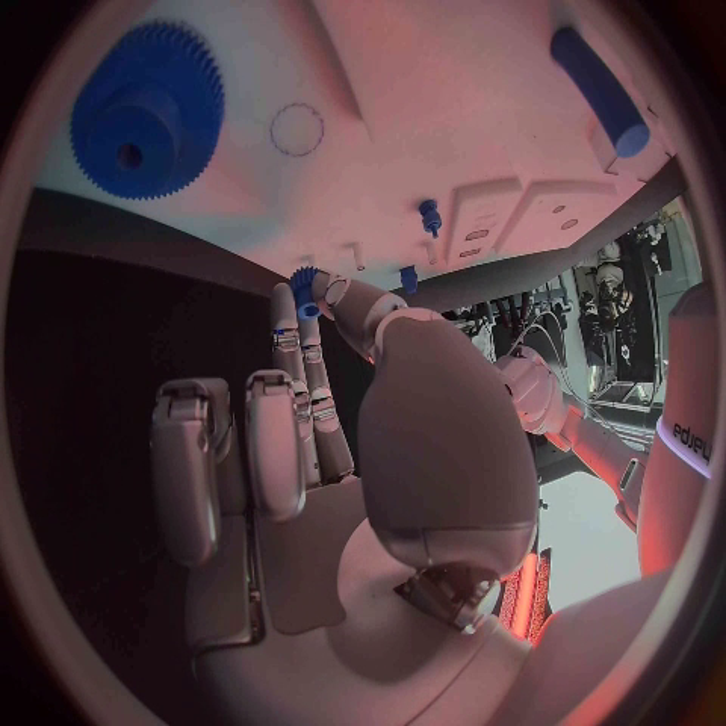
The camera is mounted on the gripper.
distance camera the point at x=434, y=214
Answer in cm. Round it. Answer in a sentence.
It's 13 cm away.
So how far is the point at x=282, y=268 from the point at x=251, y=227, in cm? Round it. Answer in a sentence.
They're about 6 cm apart.
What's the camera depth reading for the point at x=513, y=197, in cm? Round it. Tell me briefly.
Looks like 11 cm.
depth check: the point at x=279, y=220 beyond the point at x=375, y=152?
Yes
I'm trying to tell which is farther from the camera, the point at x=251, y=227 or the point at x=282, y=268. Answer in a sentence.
That's the point at x=282, y=268.
